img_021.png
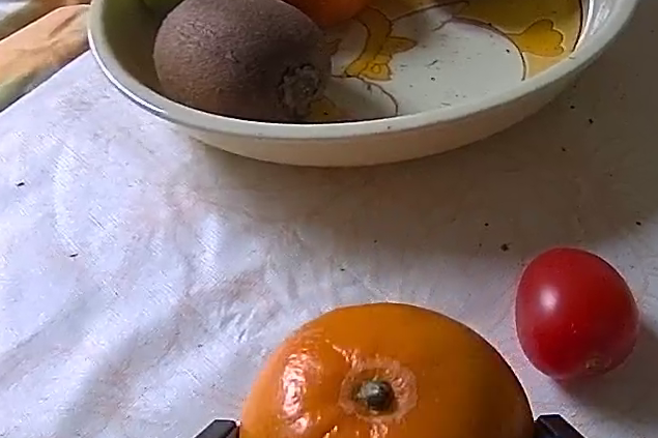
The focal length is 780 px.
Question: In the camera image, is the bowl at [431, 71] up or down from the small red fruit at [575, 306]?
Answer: up

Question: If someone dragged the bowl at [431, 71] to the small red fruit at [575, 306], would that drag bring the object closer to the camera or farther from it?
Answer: closer

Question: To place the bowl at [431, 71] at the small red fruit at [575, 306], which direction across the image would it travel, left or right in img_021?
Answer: right

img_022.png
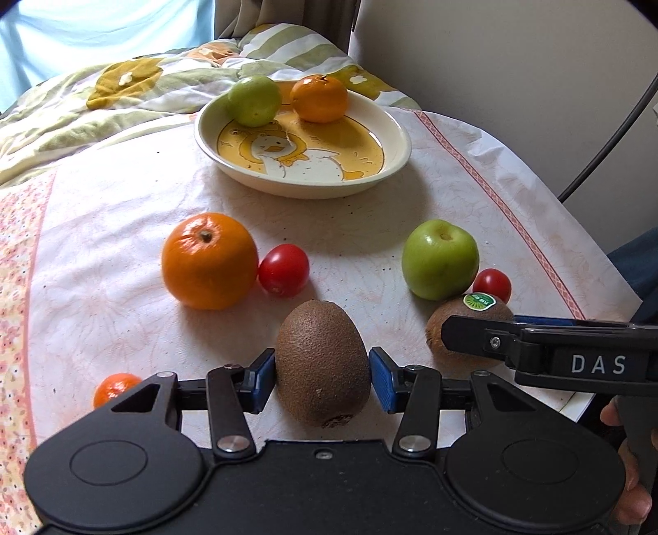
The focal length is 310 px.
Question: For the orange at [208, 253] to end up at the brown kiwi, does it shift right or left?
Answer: right

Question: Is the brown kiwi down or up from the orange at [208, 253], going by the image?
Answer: down

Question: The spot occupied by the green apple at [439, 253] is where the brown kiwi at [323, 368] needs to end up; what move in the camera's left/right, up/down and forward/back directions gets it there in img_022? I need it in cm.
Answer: right by 6.9; up by 5.4; forward by 4.7

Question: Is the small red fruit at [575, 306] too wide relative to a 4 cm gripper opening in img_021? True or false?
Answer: False

